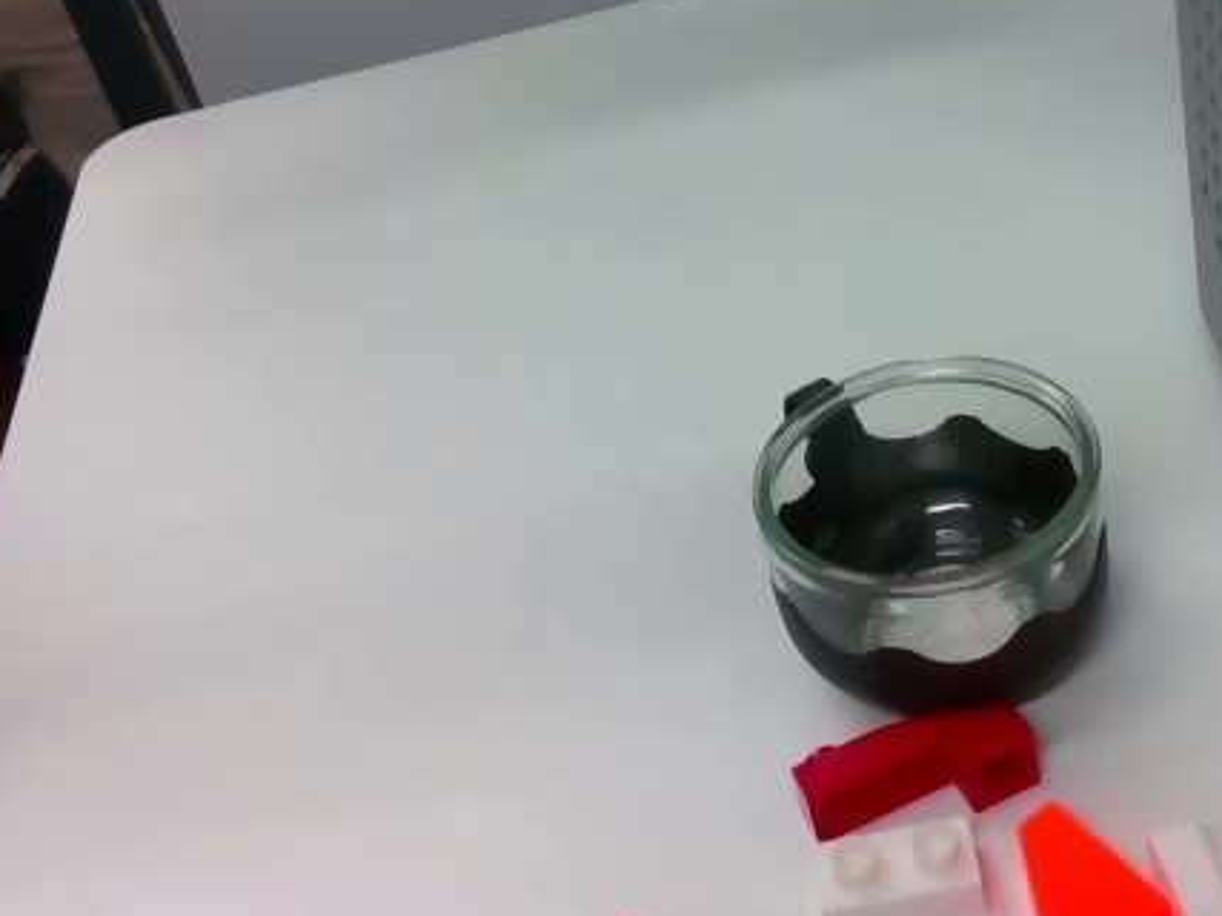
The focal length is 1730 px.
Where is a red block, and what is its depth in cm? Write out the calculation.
Pixel: (985, 754)
Endpoints: (803, 793), (1036, 748)
Size in pixels = √((1036 - 803)² + (793 - 748)²) = 237 px
Physical size ≈ 4.8 cm
Depth = focal length × physical size / size in pixels = 1730 × 4.8 / 237 = 35.0 cm
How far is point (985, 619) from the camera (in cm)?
35.0
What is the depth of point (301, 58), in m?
0.83
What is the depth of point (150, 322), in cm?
56.4
